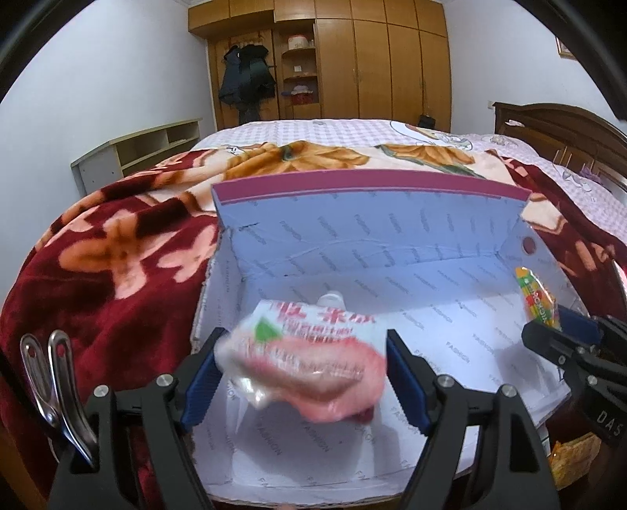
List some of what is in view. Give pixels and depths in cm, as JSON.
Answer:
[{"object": "pink jelly pouch", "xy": [310, 365], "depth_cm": 8.1}]

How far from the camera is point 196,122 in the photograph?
5.398 ft

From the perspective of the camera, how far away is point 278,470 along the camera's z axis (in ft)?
0.317

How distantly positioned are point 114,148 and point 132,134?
5.88 inches

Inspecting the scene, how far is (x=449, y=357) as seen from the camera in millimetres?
136

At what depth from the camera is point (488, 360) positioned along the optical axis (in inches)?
5.01

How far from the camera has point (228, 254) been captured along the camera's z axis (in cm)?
16.8

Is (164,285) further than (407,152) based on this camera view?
No

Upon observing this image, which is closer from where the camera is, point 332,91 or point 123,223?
point 123,223

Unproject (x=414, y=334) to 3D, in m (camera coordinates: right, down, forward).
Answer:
(0.079, 0.047, 0.154)

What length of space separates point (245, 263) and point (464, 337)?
0.183 meters

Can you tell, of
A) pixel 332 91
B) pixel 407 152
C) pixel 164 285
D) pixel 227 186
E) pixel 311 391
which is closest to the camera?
pixel 311 391

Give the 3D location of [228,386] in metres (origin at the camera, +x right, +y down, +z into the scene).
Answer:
(-0.048, 0.075, 0.135)

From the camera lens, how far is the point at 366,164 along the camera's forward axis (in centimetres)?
47.9

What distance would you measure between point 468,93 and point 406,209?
2.895 metres

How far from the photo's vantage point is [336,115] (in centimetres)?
225.2

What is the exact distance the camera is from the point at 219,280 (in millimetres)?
146

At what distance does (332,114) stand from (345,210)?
268.8cm
